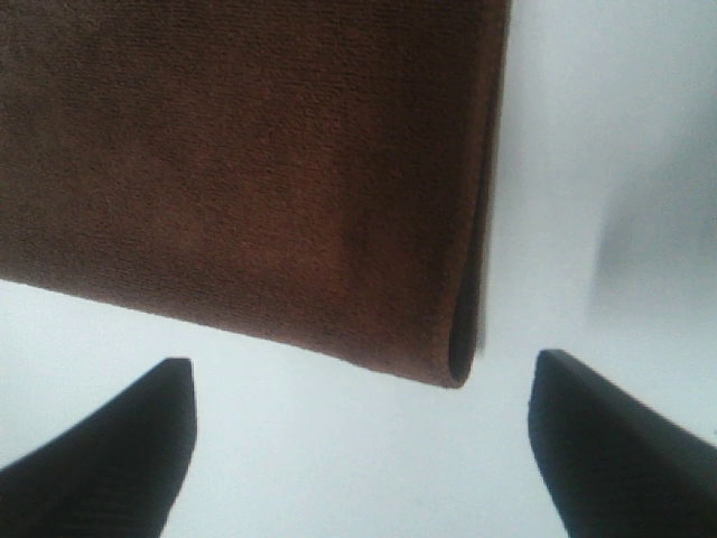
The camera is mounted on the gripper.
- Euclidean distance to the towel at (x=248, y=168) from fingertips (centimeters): 8
